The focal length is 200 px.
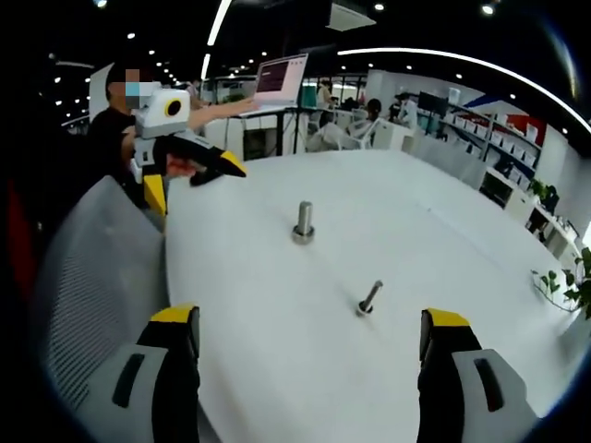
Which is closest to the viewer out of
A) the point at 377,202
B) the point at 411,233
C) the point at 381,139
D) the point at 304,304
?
the point at 304,304

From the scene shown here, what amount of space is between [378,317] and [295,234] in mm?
174

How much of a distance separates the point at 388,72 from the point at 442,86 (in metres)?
1.566

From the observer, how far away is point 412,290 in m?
0.247

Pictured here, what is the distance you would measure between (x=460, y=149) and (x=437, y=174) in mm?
313

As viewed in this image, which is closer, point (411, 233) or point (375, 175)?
point (411, 233)

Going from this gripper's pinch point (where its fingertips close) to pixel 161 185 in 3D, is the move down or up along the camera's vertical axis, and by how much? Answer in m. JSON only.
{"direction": "up", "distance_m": 0.104}

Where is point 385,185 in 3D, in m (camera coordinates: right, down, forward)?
(0.250, -0.123, 0.547)

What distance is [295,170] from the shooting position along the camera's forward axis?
575mm

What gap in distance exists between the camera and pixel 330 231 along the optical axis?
347 millimetres

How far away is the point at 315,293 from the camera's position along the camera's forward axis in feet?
0.791

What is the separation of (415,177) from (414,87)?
498.7cm

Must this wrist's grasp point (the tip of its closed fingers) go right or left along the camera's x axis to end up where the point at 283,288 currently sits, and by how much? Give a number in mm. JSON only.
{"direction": "left", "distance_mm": 29}

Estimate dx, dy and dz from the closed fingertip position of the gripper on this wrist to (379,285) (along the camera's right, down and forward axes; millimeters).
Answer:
(77, 1, 63)

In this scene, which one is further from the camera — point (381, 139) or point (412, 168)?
point (381, 139)

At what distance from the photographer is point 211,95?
398.4cm

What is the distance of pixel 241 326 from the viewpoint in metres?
0.195

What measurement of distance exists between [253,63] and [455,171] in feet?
18.715

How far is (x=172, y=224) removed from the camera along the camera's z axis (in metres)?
0.328

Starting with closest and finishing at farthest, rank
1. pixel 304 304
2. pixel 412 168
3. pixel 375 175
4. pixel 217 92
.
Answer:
pixel 304 304, pixel 375 175, pixel 412 168, pixel 217 92

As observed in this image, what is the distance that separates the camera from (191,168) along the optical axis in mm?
266

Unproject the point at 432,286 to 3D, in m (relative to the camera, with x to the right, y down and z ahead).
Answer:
(0.205, 0.096, 0.250)

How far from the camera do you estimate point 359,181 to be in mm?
546

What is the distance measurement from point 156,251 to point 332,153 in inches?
28.05

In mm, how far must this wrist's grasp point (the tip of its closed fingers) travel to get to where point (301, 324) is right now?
94

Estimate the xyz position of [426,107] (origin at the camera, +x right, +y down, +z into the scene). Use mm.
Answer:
(2430, -2328, 2766)

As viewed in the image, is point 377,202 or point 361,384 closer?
point 361,384
